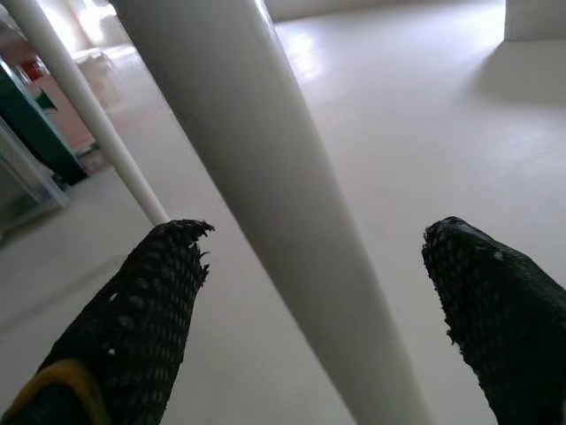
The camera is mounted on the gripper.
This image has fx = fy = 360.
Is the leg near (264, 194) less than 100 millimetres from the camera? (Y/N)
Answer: Y.
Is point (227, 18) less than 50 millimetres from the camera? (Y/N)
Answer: N.
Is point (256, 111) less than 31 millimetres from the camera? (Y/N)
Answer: N.
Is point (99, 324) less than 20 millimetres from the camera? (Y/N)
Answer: N.
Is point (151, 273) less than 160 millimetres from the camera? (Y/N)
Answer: Y.
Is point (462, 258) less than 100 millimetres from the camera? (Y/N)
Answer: Y.
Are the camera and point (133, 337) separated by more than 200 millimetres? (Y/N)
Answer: N.
